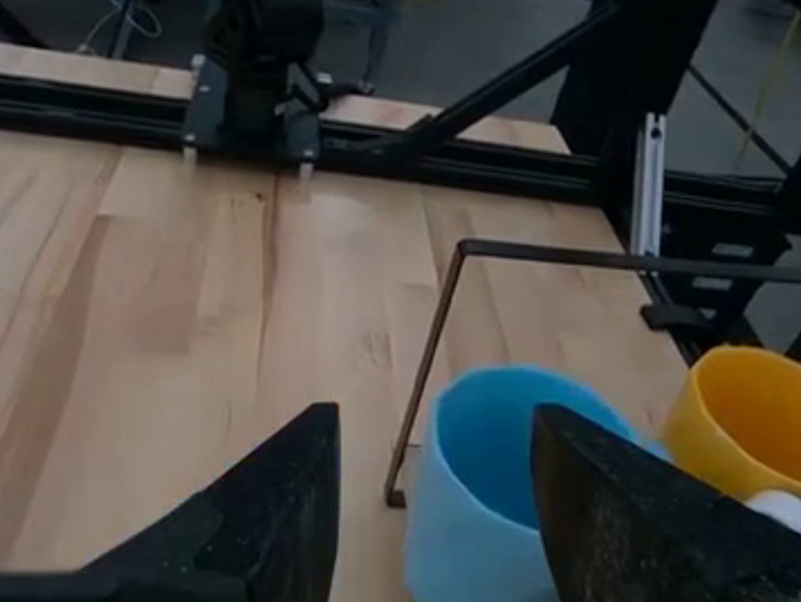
**Question:** Say the move that gets the fingers lined up with the light blue mug at pixel (474, 569). In inches, please. Use signs: + is right and up.
**Answer:** (+1.1, -5.8)

**Question:** Going 3 inches along the direction the fingers point: short of the light blue mug at pixel (474, 569) still? Reply YES or NO.
**Answer:** YES.

**Question:** I need to center on the yellow mug at pixel (768, 430). Shift left or right?
**Answer:** right

**Question:** Teleop check — nudging the hand 20 inches forward, would it still be short of the yellow mug at pixel (768, 430)? Reply YES or NO.
**Answer:** NO.

